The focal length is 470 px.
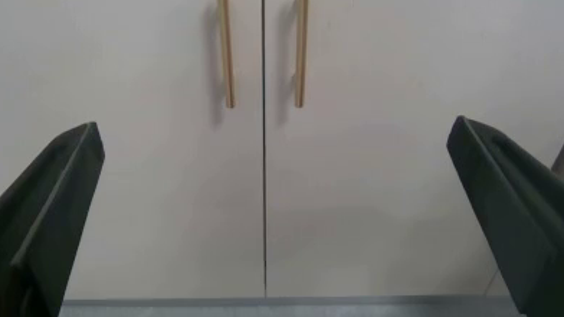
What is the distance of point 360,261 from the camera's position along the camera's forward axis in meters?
0.838

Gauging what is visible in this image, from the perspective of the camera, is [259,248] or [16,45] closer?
[16,45]

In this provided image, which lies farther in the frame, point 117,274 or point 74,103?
point 117,274

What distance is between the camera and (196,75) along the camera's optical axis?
1.801 feet

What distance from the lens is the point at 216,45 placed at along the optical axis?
52.5 cm

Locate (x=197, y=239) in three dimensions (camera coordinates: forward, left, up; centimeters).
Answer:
(76.3, 14.0, -13.3)

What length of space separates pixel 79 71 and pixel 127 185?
0.194 m

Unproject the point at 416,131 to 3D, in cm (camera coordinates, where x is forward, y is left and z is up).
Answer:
(63.5, -17.5, 3.5)

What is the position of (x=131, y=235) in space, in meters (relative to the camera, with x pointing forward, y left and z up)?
(0.739, 0.243, -0.124)

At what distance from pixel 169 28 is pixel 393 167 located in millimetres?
364

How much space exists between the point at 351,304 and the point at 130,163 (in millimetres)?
610

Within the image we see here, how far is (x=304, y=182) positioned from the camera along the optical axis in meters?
0.688

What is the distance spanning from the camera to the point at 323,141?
25.07 inches

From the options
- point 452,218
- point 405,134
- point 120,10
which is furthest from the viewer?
point 452,218

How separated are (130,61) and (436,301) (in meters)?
0.831

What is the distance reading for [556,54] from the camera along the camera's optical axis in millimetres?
568

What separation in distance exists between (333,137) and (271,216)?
18.0cm

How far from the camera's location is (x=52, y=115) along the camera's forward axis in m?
0.569

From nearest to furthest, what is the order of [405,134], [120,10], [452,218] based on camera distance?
1. [120,10]
2. [405,134]
3. [452,218]

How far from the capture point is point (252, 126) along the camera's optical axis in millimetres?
608

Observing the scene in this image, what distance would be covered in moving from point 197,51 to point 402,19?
8.94 inches

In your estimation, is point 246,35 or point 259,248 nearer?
point 246,35

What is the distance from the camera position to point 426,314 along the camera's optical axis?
1013 mm
